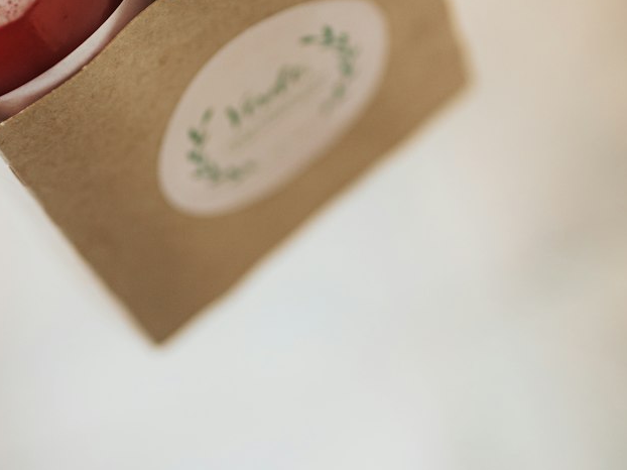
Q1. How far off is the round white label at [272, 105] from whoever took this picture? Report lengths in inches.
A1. approximately 19.4 in

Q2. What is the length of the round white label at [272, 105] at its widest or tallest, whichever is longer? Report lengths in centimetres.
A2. approximately 8.4 cm

